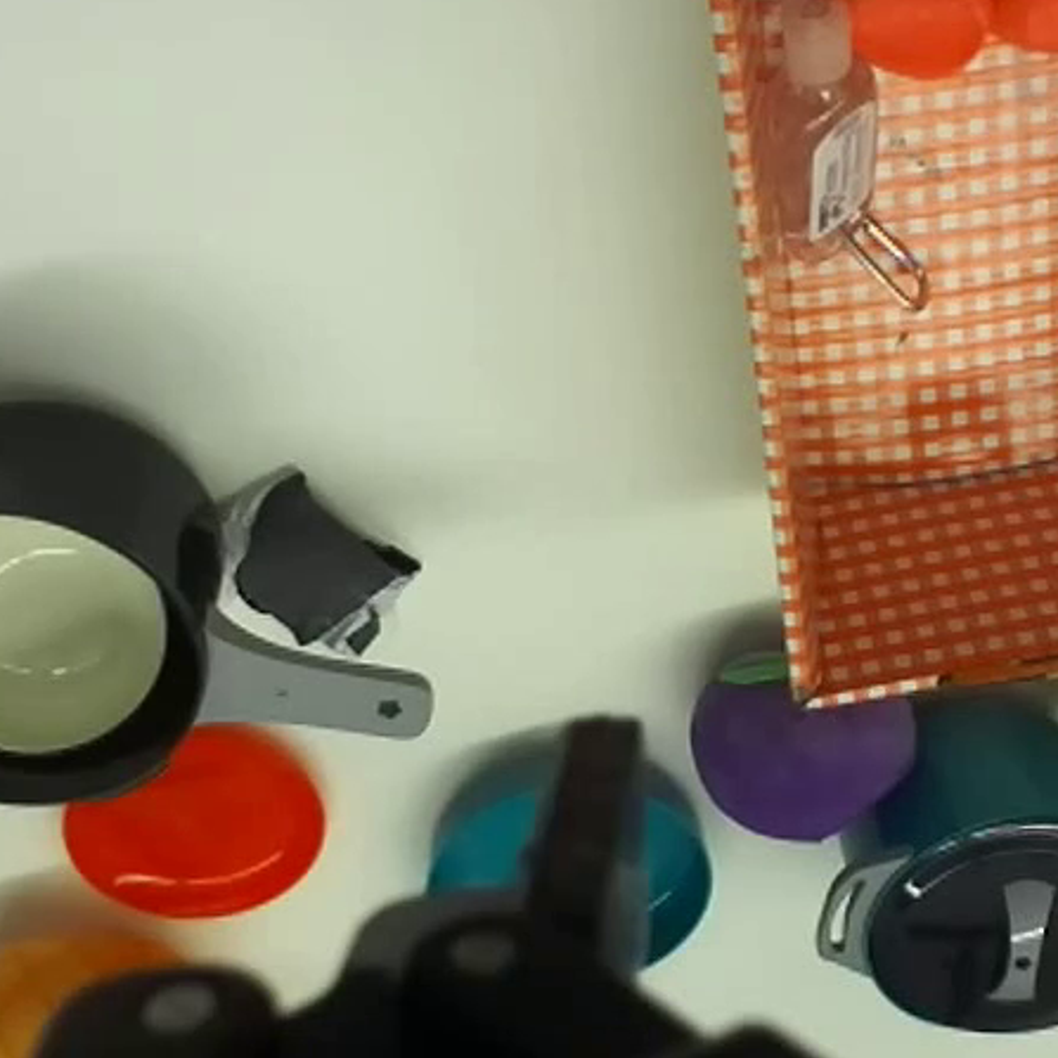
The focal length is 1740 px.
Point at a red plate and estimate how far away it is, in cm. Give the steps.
Location: (200, 843)
Edges: (105, 893), (306, 769)
Size in the image = sqrt((306 - 105)^2 + (893 - 769)^2) = 236 px
Real size ≈ 9.3 cm
Depth = focal length * real size / size in the image = 1740 * 9.3 / 236 = 68.6 cm
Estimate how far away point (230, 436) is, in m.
0.588
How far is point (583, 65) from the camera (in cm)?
53.7
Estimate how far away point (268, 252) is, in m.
0.554
